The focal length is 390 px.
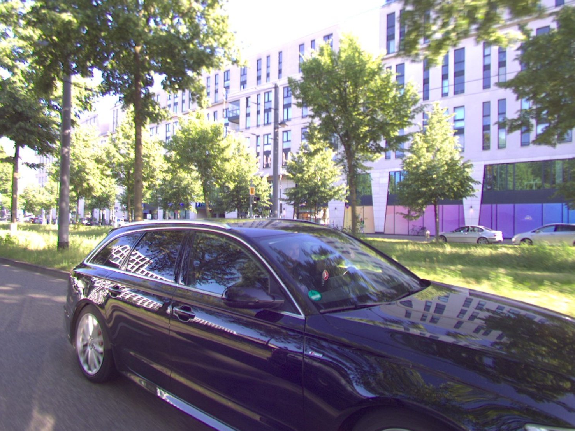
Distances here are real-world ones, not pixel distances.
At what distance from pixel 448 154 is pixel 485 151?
14.0 meters

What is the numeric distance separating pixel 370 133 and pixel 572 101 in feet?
24.2

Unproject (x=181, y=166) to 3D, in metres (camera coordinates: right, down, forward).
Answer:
(-7.10, -3.19, 25.66)

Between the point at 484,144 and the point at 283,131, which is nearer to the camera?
the point at 484,144

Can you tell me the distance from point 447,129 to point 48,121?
2418 cm

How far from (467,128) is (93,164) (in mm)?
36191

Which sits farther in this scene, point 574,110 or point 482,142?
point 482,142

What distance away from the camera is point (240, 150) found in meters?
39.4

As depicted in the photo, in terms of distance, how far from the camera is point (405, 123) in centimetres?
1774

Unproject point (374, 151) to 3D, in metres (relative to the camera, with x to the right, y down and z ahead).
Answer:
(4.23, -3.03, 19.20)

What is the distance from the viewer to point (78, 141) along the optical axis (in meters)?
35.4

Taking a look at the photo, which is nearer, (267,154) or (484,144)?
(484,144)

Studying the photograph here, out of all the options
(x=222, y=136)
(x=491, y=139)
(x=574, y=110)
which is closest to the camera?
(x=574, y=110)

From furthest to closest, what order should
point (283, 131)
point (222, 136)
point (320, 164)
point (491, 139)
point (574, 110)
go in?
point (283, 131), point (491, 139), point (320, 164), point (222, 136), point (574, 110)

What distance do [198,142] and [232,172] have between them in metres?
3.22

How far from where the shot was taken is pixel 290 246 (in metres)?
3.94

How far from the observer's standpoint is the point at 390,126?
19472mm

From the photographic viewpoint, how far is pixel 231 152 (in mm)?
26469

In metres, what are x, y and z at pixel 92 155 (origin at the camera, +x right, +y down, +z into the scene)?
(-19.24, -5.74, 37.15)

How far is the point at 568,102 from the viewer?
1437cm

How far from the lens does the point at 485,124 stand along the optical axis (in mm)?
38007

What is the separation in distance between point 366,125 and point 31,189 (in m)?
79.4

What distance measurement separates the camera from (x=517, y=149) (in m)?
36.2
